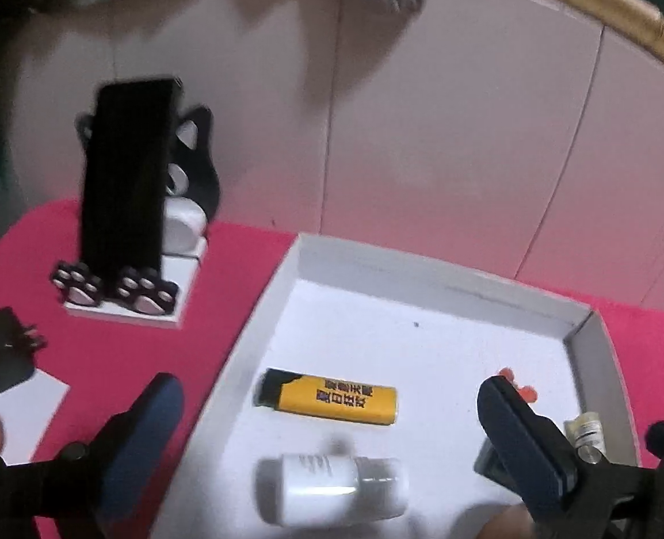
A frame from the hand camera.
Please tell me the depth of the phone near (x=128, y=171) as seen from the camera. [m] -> I'd estimate 0.207 m.
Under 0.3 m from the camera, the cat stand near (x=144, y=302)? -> Yes
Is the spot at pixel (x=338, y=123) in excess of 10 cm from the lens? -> Yes
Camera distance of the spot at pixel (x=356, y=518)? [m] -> 0.126 m from the camera.
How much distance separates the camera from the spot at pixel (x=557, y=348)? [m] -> It's 0.245 m away.
